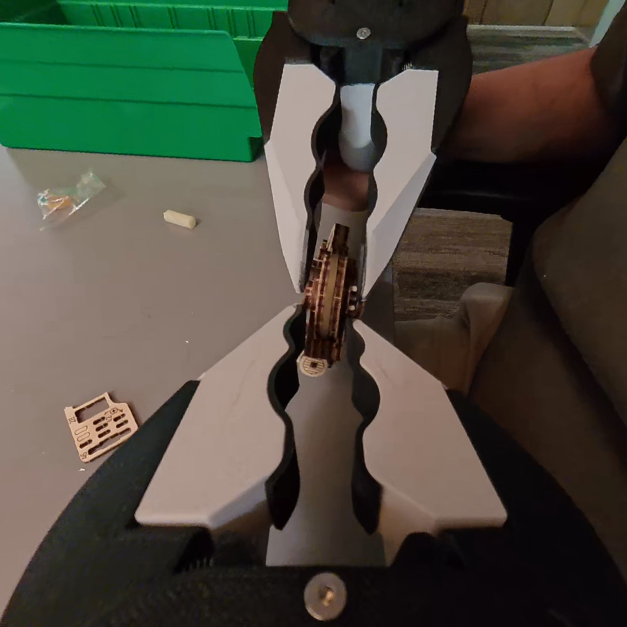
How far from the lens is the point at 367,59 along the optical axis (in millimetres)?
175

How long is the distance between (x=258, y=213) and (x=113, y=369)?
172mm

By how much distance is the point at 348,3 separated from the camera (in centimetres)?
17.5

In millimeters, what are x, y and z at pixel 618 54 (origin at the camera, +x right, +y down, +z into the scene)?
(189, -157, 231)

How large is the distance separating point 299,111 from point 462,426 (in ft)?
0.473

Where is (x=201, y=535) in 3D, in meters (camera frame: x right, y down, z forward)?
(-0.019, 0.039, 0.059)

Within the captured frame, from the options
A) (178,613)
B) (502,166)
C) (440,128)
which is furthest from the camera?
(502,166)

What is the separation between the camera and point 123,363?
0.725ft

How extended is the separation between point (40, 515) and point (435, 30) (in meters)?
0.276

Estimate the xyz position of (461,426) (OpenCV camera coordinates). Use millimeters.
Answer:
(34, 26, 78)

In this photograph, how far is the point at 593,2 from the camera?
317.1cm

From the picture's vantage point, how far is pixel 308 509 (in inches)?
6.28

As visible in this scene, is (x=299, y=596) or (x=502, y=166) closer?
(x=299, y=596)

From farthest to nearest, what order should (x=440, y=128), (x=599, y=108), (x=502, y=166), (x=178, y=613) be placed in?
(x=502, y=166)
(x=599, y=108)
(x=440, y=128)
(x=178, y=613)

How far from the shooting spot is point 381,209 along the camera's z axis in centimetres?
14.3

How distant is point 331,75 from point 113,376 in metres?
0.195

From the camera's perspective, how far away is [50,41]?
32.2 cm

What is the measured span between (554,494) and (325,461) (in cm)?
12.5

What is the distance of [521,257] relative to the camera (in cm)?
34.9

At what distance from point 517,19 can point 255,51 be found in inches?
167.43

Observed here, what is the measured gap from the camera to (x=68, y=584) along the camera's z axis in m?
0.053

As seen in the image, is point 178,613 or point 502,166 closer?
point 178,613
